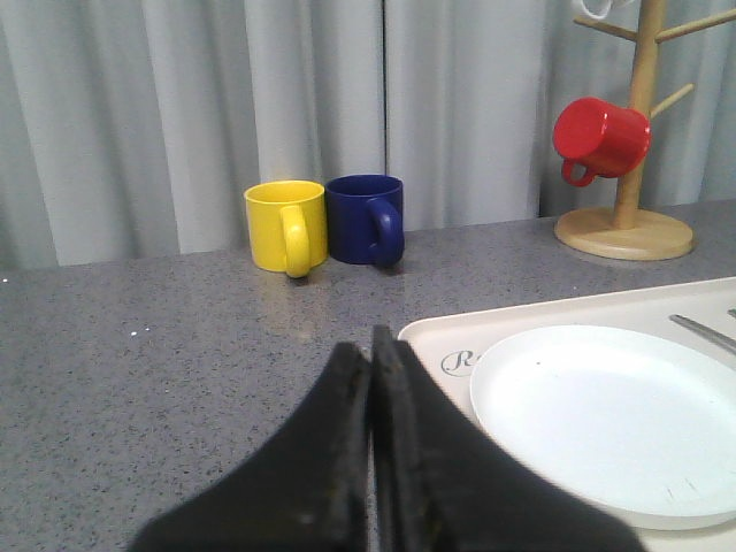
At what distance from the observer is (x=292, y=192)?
0.659 meters

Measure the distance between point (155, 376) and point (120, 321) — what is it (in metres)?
0.112

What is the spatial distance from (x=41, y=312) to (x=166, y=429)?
25.6 cm

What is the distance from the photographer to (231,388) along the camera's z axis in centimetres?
42.5

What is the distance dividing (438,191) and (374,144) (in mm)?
105

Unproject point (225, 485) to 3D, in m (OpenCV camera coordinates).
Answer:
(-0.017, 0.027, 0.066)

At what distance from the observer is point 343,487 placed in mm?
70

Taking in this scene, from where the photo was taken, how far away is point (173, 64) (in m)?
0.600

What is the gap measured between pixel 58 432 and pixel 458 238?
0.465 metres

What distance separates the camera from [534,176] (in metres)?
0.722

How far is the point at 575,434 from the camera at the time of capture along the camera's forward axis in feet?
1.190

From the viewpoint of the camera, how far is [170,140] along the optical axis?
62.9 cm

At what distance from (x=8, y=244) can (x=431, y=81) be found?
1.747 ft

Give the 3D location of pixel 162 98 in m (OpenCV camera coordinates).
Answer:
(-0.222, -0.164, 0.611)

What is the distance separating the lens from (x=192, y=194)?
0.655 m

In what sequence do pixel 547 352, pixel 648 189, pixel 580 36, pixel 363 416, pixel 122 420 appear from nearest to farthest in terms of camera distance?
pixel 363 416
pixel 122 420
pixel 547 352
pixel 580 36
pixel 648 189

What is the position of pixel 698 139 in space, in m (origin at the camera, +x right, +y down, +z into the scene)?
(0.431, -0.145, 0.744)

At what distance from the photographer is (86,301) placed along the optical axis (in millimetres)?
570

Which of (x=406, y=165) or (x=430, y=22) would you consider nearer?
(x=430, y=22)

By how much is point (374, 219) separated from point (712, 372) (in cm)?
32.4

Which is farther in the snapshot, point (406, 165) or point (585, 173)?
point (406, 165)

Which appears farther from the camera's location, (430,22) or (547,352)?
(430,22)

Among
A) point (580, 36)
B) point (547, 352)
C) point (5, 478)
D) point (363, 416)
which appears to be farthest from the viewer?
point (580, 36)
